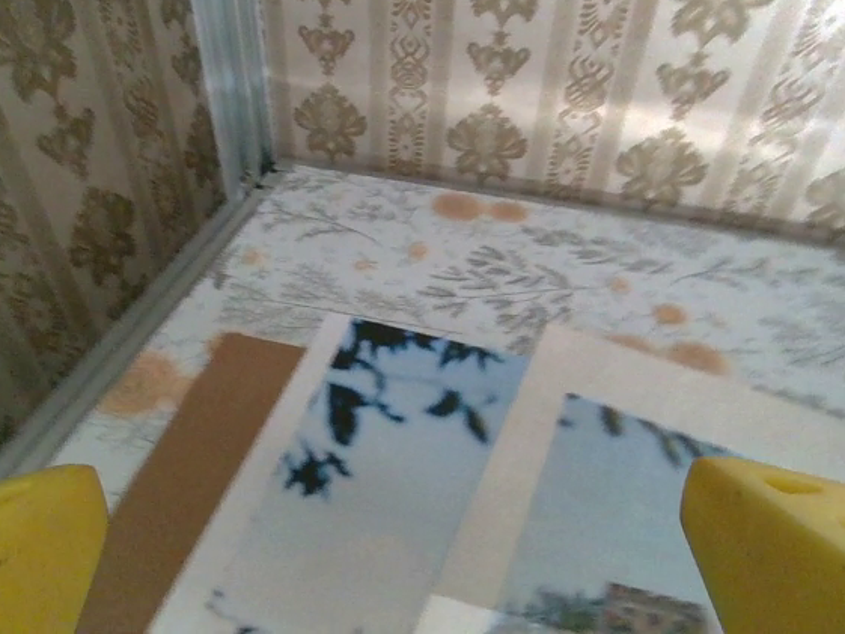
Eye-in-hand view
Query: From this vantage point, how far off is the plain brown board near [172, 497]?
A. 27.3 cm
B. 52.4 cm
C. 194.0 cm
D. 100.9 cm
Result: A
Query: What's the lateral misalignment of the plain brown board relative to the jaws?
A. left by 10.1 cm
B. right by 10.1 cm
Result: A
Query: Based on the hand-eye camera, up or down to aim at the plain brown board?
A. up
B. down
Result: B
